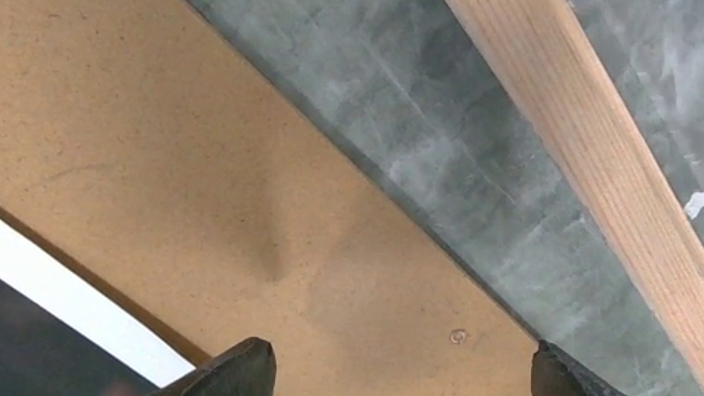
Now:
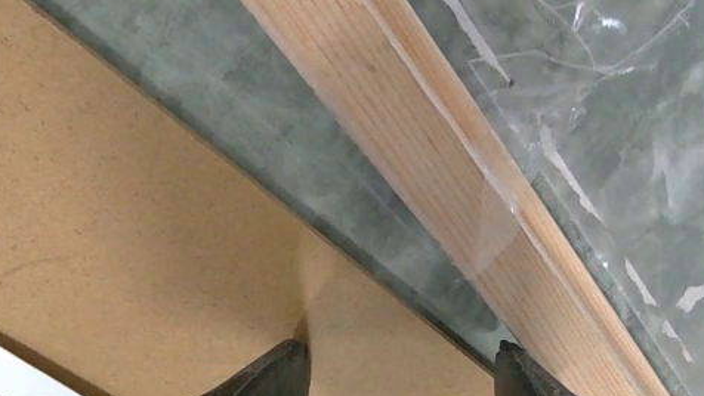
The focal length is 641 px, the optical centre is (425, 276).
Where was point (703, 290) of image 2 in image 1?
out of view
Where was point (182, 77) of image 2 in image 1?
out of view
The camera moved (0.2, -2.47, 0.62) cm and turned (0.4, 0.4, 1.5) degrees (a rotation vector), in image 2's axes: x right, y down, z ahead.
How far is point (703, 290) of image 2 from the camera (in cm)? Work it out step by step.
In image 1: out of view, so can't triangulate
Depth: about 16.0 cm
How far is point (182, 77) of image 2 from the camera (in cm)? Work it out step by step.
In image 1: out of view, so can't triangulate
Depth: about 12.0 cm
